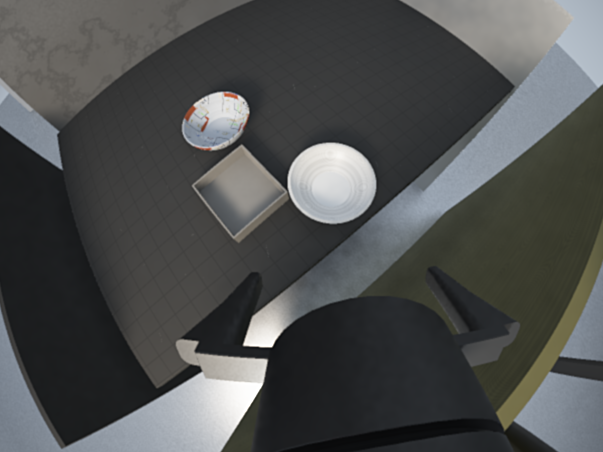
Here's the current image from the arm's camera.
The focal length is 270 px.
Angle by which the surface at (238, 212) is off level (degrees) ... 0°
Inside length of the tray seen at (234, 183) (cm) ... 12.7 cm
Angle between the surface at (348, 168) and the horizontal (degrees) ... 38°
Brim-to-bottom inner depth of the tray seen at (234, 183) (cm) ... 3.0 cm
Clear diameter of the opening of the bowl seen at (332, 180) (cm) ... 14.1 cm
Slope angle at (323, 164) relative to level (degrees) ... 37°
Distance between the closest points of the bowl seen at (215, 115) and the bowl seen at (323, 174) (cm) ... 11.9 cm
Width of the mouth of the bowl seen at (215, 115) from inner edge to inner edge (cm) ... 13.5 cm
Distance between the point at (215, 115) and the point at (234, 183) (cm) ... 17.4 cm
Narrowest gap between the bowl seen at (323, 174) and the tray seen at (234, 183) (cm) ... 0.5 cm
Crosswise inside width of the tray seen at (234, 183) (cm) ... 11.4 cm
